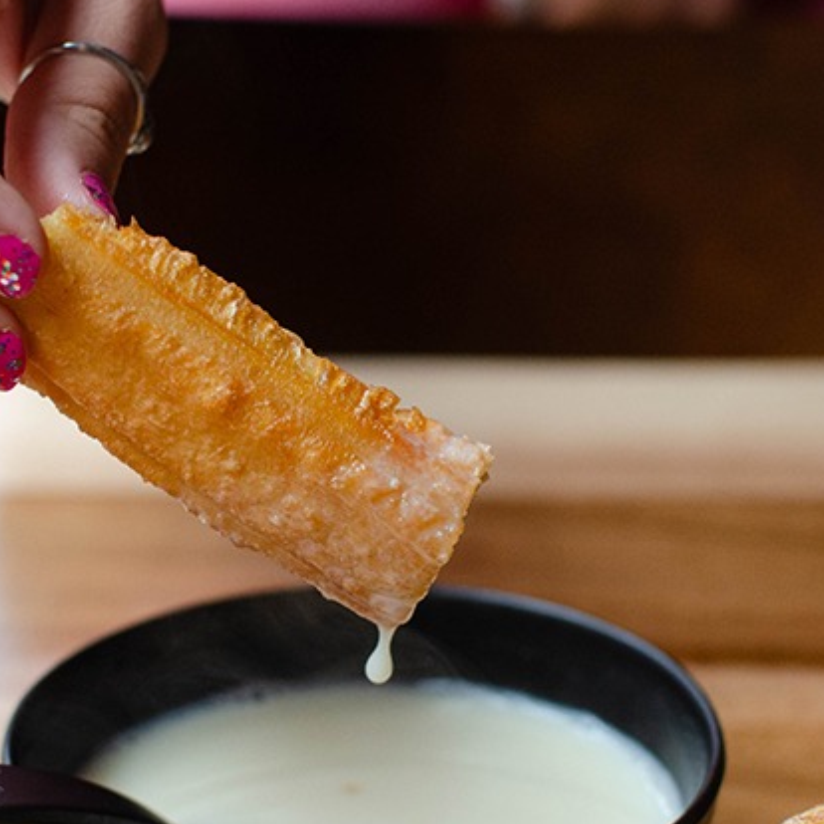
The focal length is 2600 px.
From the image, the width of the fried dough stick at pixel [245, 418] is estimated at 3 centimetres.
